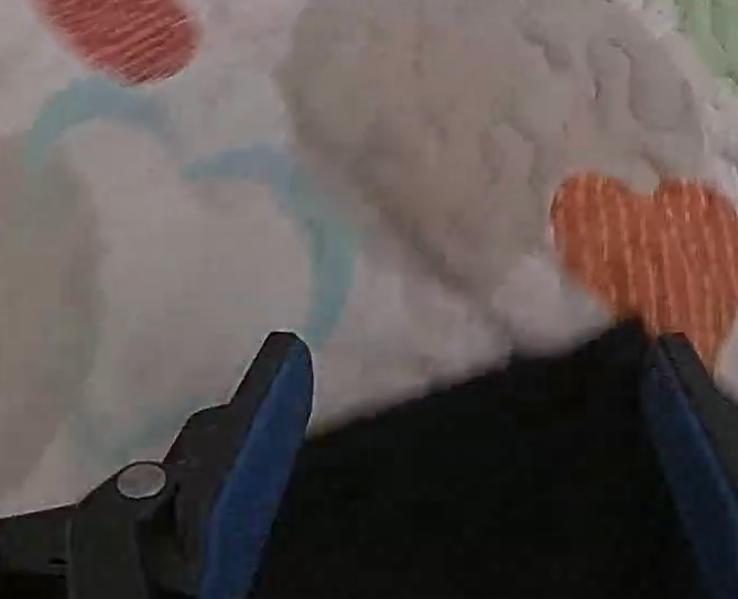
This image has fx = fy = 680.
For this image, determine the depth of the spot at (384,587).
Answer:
5.5 inches
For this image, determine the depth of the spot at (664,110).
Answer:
6.9 inches
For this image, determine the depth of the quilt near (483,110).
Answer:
6.9 inches
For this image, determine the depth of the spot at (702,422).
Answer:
3.5 inches
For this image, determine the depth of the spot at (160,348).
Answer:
6.1 inches
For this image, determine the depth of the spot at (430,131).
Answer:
6.8 inches
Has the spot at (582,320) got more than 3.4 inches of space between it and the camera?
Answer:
Yes
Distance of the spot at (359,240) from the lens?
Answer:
6.5 inches
